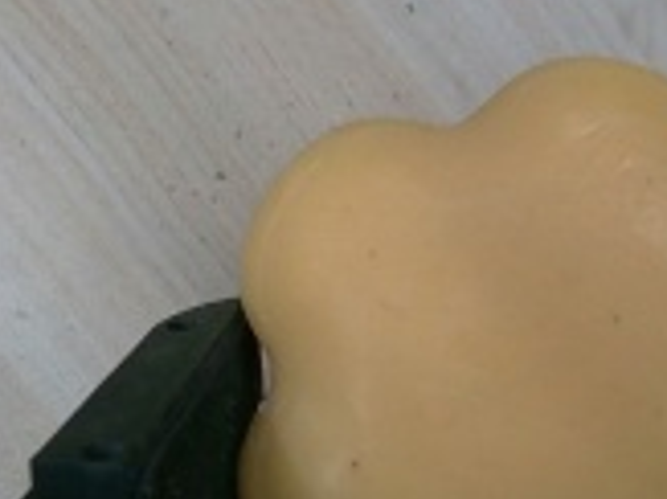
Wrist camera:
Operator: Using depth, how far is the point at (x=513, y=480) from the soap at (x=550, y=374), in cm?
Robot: Approx. 1 cm.
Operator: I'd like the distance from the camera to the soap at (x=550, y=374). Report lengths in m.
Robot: Approx. 0.07 m.
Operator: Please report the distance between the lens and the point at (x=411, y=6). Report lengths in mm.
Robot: Approx. 156 mm.
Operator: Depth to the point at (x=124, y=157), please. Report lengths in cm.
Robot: Approx. 16 cm.
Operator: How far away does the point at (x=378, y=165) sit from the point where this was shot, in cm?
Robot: Approx. 8 cm.
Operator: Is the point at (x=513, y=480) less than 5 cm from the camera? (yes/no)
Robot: No.
